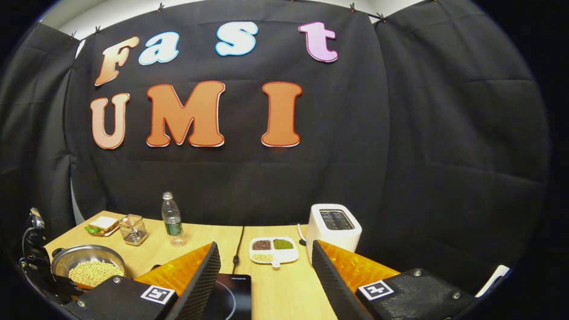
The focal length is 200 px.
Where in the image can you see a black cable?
(238, 246)

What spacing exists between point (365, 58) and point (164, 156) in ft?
3.48

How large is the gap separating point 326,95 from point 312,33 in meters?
0.37

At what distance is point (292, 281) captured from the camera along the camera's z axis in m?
0.41

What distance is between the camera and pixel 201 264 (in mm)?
102

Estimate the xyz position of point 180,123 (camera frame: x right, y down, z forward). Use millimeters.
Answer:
(-417, -170, 686)

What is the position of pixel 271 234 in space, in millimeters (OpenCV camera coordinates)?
(-43, 314, 670)

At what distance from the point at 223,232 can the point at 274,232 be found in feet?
0.63

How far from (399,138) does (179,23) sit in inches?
49.13

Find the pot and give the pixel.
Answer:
[89,267]

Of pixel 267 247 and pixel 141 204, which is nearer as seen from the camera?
pixel 267 247

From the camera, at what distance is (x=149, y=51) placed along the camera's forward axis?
0.62 meters

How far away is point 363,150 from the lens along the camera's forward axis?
2.660ft

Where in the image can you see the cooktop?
(227, 313)

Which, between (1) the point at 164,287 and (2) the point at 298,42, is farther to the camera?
(2) the point at 298,42

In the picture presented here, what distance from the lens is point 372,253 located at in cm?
84.8

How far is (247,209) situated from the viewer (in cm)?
76.7

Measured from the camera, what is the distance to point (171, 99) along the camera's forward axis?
668mm

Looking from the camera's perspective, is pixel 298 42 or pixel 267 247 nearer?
pixel 267 247

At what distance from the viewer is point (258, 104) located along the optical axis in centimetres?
72.5
